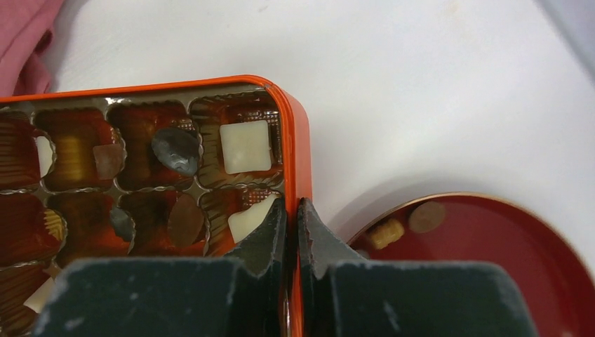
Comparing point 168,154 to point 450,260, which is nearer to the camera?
point 168,154

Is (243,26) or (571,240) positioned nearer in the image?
(243,26)

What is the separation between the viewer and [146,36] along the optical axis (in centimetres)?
28.6

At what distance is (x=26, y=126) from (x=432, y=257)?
338mm

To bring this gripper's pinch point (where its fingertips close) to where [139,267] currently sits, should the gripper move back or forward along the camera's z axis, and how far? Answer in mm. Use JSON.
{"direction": "back", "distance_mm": 116}

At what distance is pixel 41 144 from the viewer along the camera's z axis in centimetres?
17.7

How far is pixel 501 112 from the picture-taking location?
31.9 centimetres

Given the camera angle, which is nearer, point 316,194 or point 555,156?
point 316,194

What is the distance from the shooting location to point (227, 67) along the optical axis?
0.959ft

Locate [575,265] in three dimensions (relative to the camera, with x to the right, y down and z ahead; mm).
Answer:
(271, 93, 292)

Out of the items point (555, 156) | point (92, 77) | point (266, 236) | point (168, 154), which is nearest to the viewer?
point (266, 236)

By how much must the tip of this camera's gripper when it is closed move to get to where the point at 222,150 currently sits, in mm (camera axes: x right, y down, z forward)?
(-39, -27, 17)

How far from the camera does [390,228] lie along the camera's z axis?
28.1 cm

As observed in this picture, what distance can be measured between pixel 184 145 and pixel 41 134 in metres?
0.091

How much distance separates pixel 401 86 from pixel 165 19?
0.242 meters

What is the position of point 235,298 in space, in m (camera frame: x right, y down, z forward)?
(-0.007, 0.015, 0.036)

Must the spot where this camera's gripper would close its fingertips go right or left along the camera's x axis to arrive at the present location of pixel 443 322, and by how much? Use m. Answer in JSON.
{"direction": "right", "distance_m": 0.016}

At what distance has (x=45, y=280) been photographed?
18.2 cm

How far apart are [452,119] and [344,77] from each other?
122 millimetres

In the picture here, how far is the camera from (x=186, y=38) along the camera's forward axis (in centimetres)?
29.0

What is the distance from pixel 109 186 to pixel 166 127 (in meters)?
0.049

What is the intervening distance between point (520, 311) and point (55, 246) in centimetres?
24.1

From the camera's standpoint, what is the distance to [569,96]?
1.076ft

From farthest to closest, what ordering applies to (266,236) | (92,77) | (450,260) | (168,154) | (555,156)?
(555,156) → (450,260) → (92,77) → (168,154) → (266,236)

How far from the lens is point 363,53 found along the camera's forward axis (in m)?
0.307

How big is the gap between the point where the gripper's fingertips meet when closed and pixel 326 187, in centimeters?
15.0

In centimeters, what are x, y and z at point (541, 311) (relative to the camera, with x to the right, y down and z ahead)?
(25.1, 14.5, 30.7)
